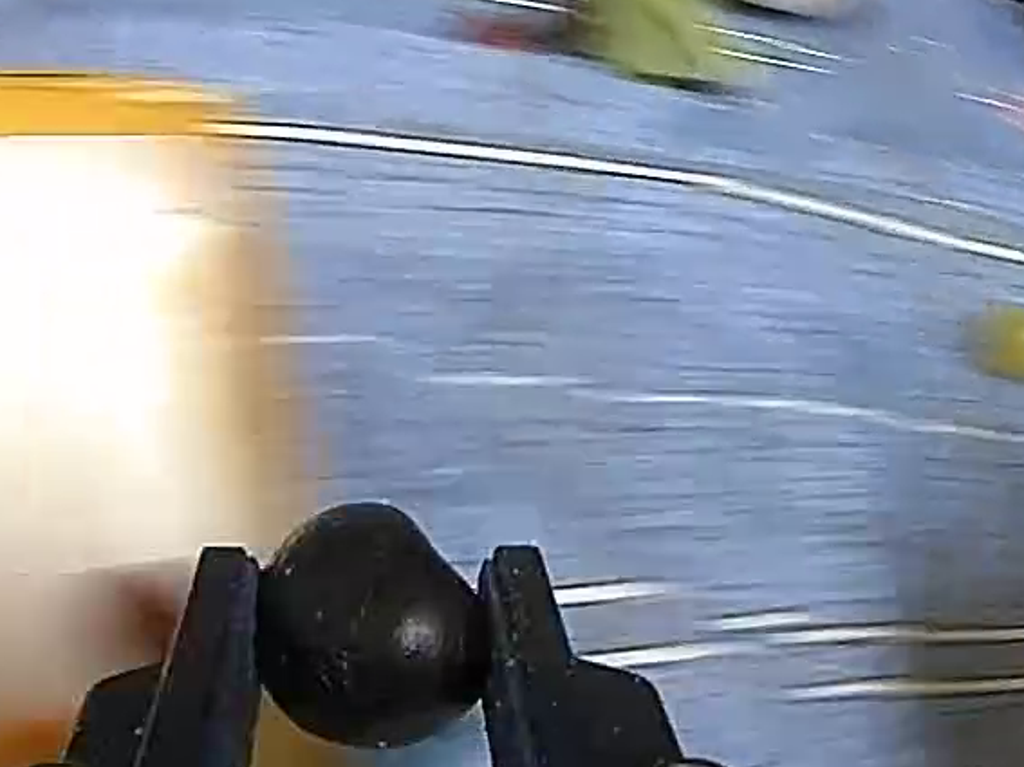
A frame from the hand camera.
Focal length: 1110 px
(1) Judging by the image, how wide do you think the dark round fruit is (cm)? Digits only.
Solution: 2.5
